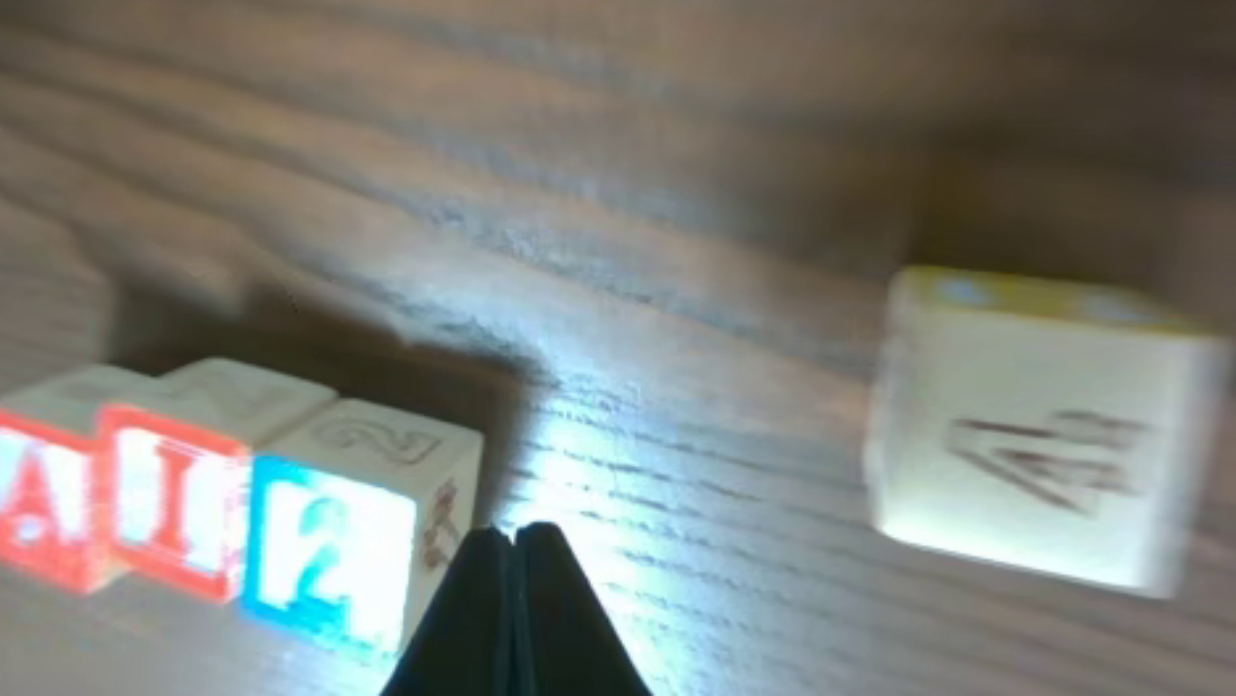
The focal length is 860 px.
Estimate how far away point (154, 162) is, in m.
0.169
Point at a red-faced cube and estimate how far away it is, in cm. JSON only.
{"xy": [183, 431], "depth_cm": 13.9}
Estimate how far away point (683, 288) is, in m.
0.138
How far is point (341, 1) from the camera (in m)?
0.150
